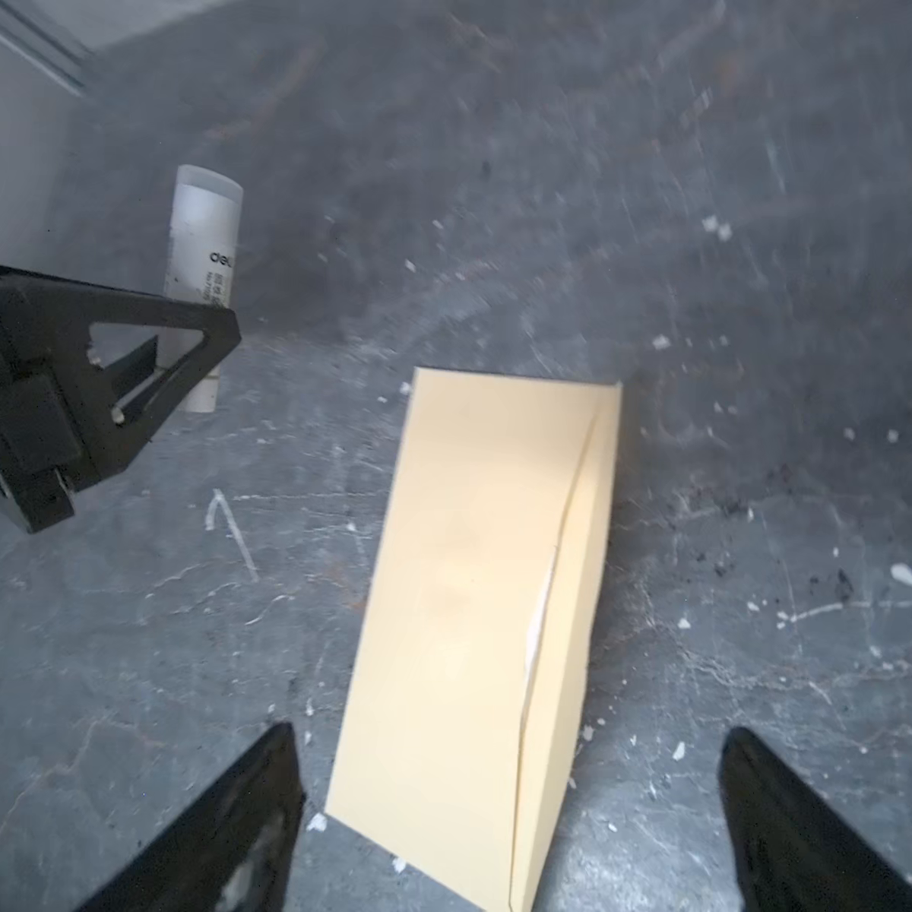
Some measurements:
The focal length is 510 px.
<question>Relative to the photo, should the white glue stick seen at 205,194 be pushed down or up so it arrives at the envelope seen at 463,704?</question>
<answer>down</answer>
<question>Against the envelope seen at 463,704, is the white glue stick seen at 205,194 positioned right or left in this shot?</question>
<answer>left</answer>
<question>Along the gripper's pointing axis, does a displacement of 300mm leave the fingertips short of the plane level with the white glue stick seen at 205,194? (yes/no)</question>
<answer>no</answer>
